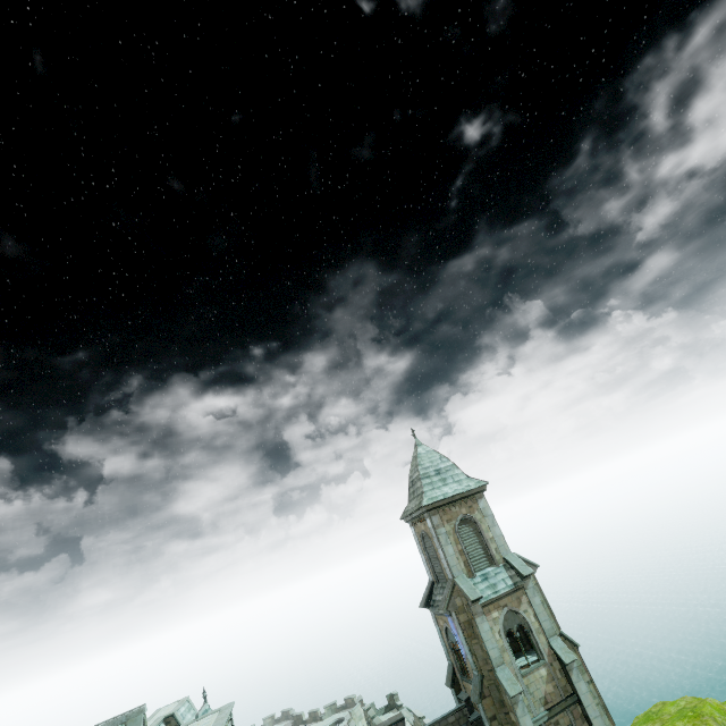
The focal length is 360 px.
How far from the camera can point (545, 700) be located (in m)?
21.2

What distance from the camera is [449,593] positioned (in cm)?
2389

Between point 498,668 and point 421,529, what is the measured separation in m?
9.19

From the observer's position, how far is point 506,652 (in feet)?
72.6

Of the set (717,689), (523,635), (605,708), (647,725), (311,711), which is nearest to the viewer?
(647,725)

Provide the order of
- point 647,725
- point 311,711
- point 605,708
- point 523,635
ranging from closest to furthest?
point 647,725 → point 605,708 → point 523,635 → point 311,711

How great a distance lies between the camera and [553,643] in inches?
894

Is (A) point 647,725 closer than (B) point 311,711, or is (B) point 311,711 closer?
(A) point 647,725

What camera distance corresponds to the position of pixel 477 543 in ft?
85.1

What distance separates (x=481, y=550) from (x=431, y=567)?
14.3 feet

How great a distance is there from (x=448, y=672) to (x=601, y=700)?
928 centimetres

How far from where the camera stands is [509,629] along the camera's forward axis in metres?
22.9

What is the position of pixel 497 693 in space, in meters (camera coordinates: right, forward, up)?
(7.94, 21.45, -19.54)

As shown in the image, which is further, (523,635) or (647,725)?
(523,635)

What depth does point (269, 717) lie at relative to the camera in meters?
67.4

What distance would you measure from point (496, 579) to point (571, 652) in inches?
213

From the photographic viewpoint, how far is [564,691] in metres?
21.6

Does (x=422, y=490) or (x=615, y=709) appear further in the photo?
(x=615, y=709)

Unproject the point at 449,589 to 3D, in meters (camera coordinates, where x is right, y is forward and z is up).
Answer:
(5.74, 24.03, -14.98)

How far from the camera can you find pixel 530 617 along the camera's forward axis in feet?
76.7

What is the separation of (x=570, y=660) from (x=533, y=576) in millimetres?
4655

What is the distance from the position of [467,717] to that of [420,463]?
51.1ft

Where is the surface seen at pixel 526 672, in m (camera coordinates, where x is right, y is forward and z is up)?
(9.82, 21.75, -18.52)
